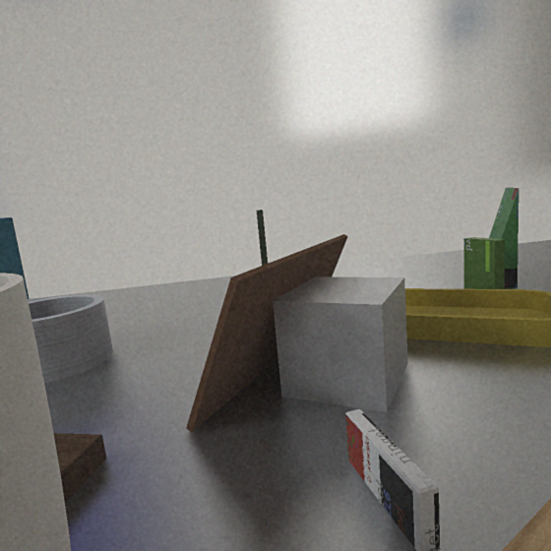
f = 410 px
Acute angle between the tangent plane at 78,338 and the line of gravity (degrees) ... 0°
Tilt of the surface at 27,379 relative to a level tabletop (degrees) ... 89°
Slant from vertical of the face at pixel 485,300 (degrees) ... 0°
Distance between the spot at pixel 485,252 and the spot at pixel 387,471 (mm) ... 316 mm
